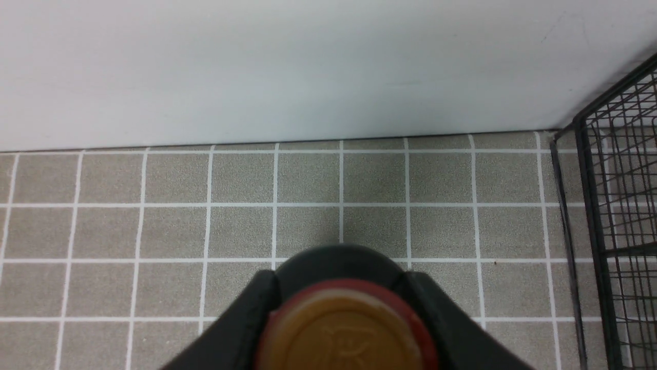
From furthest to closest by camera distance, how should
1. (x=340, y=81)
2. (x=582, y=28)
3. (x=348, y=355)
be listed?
(x=340, y=81) → (x=582, y=28) → (x=348, y=355)

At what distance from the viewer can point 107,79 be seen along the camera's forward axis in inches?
9.79

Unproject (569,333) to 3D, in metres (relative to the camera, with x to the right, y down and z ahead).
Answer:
(0.162, 0.097, 0.316)

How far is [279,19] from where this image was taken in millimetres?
202

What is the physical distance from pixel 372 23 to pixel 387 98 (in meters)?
0.082

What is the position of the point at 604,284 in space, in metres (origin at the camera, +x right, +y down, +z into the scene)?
(0.165, 0.056, 0.280)

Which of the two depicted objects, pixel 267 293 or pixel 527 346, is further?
pixel 527 346

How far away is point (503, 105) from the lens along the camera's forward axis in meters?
0.302

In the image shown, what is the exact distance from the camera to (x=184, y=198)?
0.347 m

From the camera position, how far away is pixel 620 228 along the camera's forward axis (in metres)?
0.326

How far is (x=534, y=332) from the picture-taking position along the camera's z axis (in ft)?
1.040

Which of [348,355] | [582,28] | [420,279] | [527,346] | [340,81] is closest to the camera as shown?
[348,355]

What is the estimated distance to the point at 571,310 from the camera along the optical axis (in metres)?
0.319

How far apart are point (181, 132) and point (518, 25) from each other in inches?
8.95

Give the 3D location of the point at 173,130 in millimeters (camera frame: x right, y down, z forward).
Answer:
(-110, -42, 325)

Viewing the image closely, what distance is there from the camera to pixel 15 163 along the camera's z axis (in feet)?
1.173

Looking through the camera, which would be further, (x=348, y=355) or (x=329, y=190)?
(x=329, y=190)

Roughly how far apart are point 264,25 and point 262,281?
136 mm

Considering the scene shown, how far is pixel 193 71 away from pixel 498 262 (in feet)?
0.777

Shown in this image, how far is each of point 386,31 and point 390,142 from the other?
0.471 feet

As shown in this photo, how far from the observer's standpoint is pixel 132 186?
0.351 m

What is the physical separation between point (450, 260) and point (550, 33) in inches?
6.56

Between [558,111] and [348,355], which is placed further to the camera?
[558,111]
